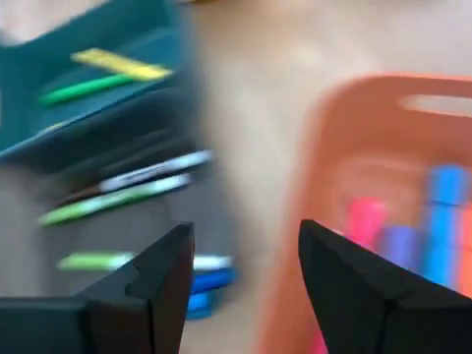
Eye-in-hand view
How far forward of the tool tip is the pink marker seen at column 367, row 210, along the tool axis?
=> 3.8 inches
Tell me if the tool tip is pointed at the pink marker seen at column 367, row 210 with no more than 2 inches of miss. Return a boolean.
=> false
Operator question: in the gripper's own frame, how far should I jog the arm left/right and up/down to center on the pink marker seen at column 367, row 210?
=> right by 3.7 inches; down by 1.6 inches
